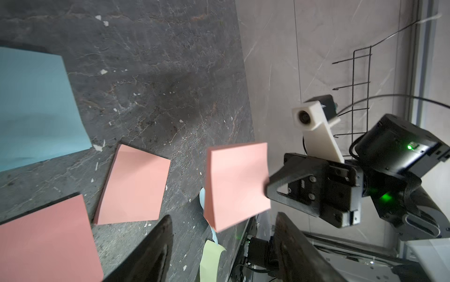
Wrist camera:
Prompt: If a printed copy of the photo were rotated by 180 degrees twice, where would the blue page at pixel (43, 132) be, right or left?
Response: Left

Prompt: Which way, left or right, should a helper shove the blue page at pixel (43, 132), as seen by the camera, so the gap between it and the gripper shrinks?
Response: Right

Prompt: If a point cloud filter discards everything beyond a cutoff distance, which of the pink page at pixel (133, 191) or the blue page at pixel (43, 132) could survive while the other is cut?
Response: The blue page

Prompt: With y measured downward from the top of the image, whose center has the lower y number, the pink page at pixel (133, 191) or the blue page at pixel (43, 132)?
Response: The blue page

